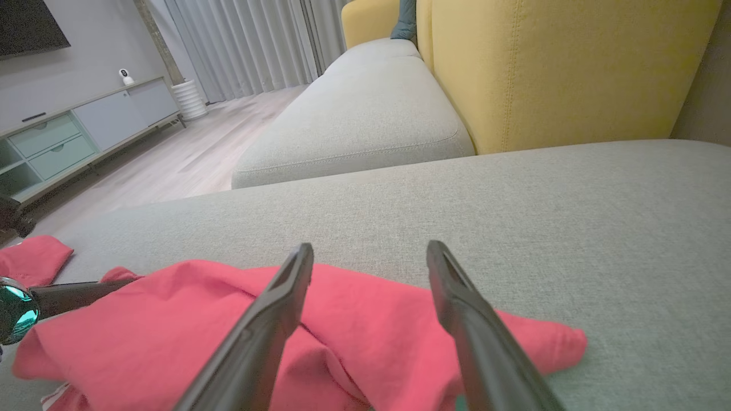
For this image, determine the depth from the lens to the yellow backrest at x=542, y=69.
414 mm
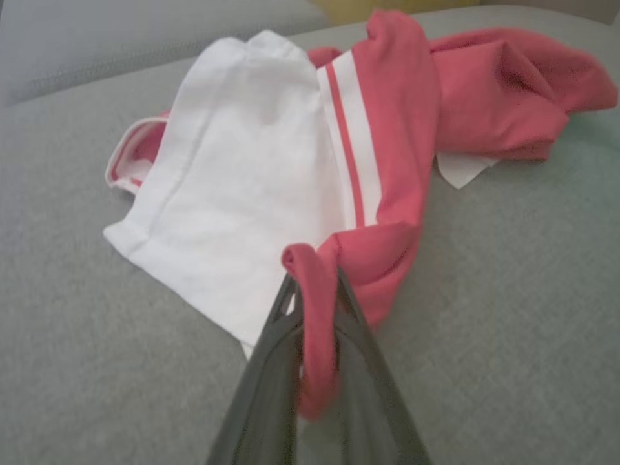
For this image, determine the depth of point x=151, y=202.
145 mm
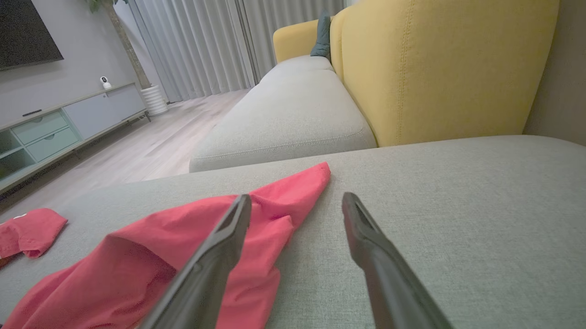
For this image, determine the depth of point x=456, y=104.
461 mm
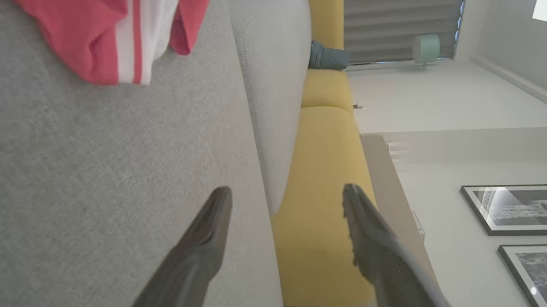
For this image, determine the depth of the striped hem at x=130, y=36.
146 mm
